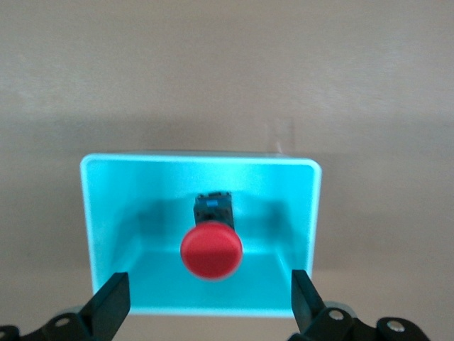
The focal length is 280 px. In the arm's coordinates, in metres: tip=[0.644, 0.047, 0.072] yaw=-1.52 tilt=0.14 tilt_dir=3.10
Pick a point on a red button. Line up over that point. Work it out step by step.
Red button: pixel (211, 251)
Going straight down, the gripper lands at: (213, 266)
Gap right in the picture ≈ 0.000 m
Gap up in the picture ≈ 0.011 m
Picture right, in the arm's axes = (cos(yaw), sin(yaw)) = (cos(-1.52), sin(-1.52)) = (0.051, -0.999)
Picture up, in the arm's axes = (-sin(yaw), cos(yaw)) = (0.999, 0.051)
Move = gap right × picture right + gap up × picture up = 0.000 × (0.051, -0.999) + 0.011 × (0.999, 0.051) = (0.011, 0.001) m
Goal = tip + move = (0.644, 0.047) + (0.011, 0.001) = (0.655, 0.048) m
Length of the move = √(0.011² + 0.001²) = 0.011 m
Lined up before moving (within 0.02 m)? 0.011 < 0.02, so yes
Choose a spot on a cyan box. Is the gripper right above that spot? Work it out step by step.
Cyan box: pixel (96, 212)
Going straight down, the gripper lands at: (213, 266)
Gap right in the picture ≈ -0.073 m
Gap up in the picture ≈ 0.036 m
Picture right, in the arm's axes = (cos(yaw), sin(yaw)) = (cos(-1.52), sin(-1.52)) = (0.051, -0.999)
Picture up, in the arm's axes = (-sin(yaw), cos(yaw)) = (0.999, 0.051)
Move = gap right × picture right + gap up × picture up = -0.073 × (0.051, -0.999) + 0.036 × (0.999, 0.051) = (0.032, 0.075) m
Goal = tip + move = (0.644, 0.047) + (0.032, 0.075) = (0.676, 0.122) m
Length of the move = √(0.032² + 0.075²) = 0.082 m
Lined up (within 0.02 m)? 0.082 ≥ 0.02, so no
